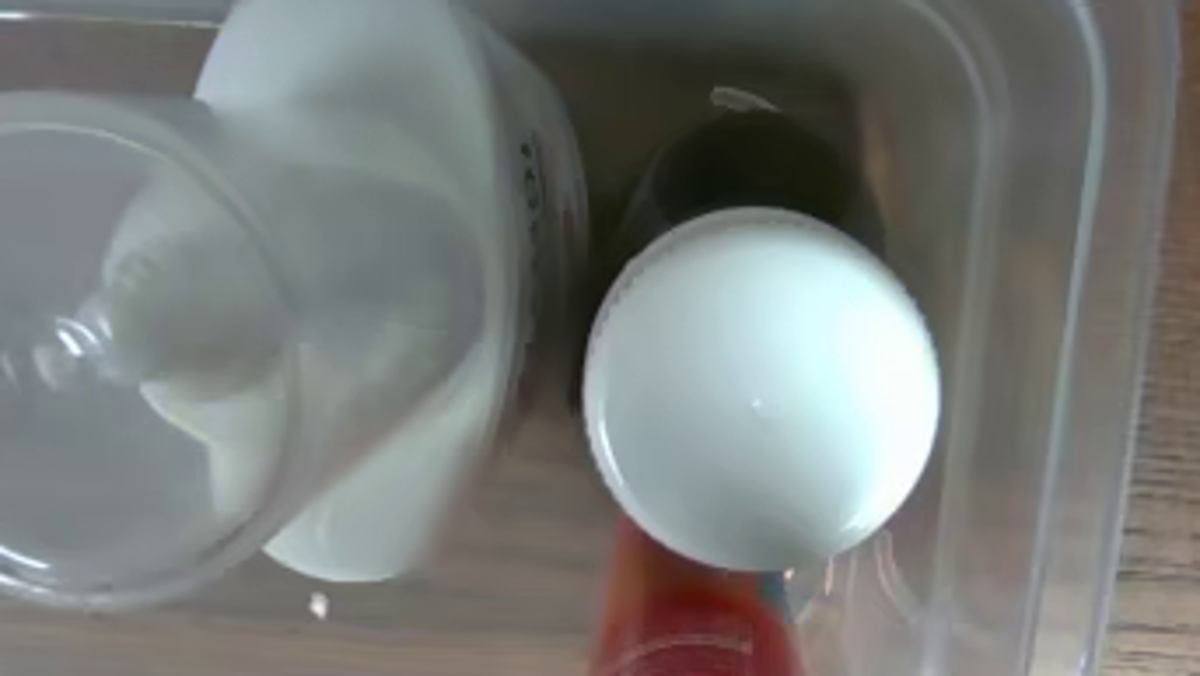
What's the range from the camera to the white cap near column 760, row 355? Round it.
About 0.09m.
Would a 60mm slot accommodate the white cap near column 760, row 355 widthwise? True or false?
True.
